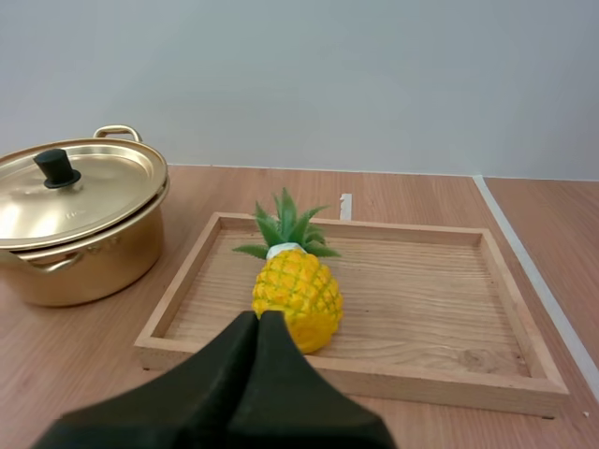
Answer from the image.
Query: For this image, determine the depth of pixel (202, 69). Use mm.
Result: ~423 millimetres
Query: Which is closer to where the photo was taken from, pixel (553, 227) or pixel (401, 414)?
Result: pixel (401, 414)
Query: what is distance of pixel (506, 366) to the camera
Use mm.
Result: ~233 millimetres
Query: Estimate the camera's range to pixel (563, 345). Use mm.
Result: ~255 millimetres
Query: What is the distance between the camera and pixel (409, 59) in mm?
Result: ~388 millimetres
